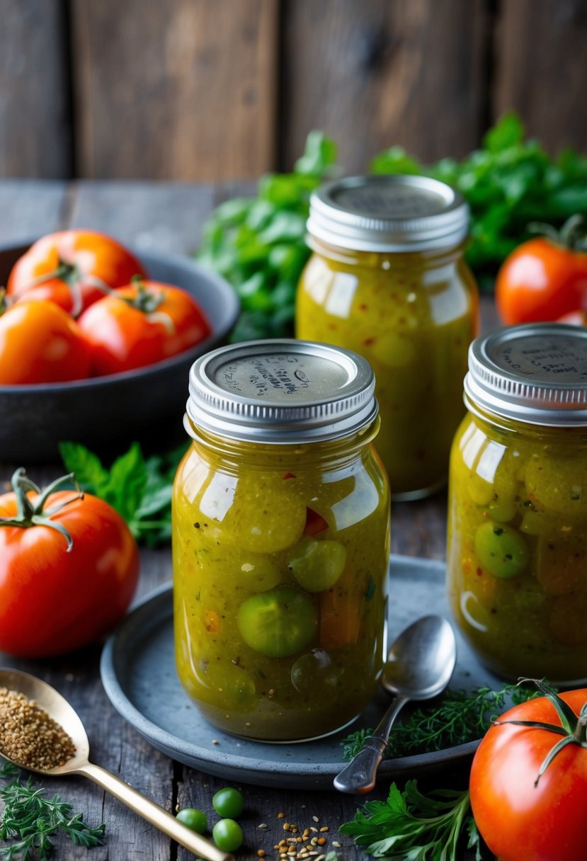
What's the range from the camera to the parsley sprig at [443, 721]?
Approximately 60.1 centimetres.
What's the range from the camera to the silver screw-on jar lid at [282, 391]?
Approximately 57.6 centimetres.
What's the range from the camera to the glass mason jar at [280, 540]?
Approximately 56.5 centimetres.
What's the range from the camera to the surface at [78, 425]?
Approximately 77.8 centimetres.
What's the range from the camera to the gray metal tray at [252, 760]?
Approximately 57.8 centimetres.
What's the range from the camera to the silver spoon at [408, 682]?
Approximately 62.4 centimetres.
